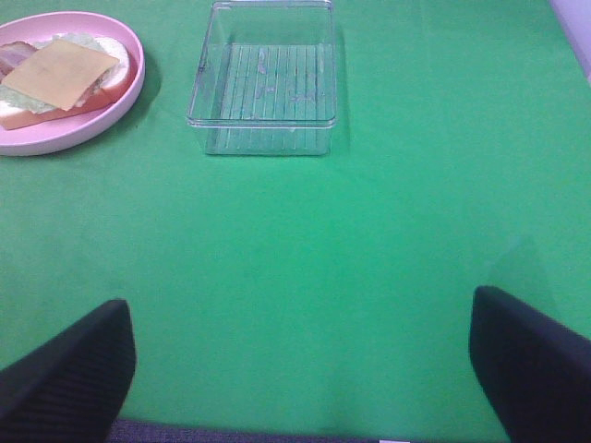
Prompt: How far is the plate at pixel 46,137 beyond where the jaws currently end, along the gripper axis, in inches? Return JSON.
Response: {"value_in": 13.7}

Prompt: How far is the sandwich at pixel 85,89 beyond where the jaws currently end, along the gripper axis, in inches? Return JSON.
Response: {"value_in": 14.6}

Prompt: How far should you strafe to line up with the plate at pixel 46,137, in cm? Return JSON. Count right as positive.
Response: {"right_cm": -23.4}

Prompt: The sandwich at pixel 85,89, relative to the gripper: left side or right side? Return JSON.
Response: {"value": "left"}

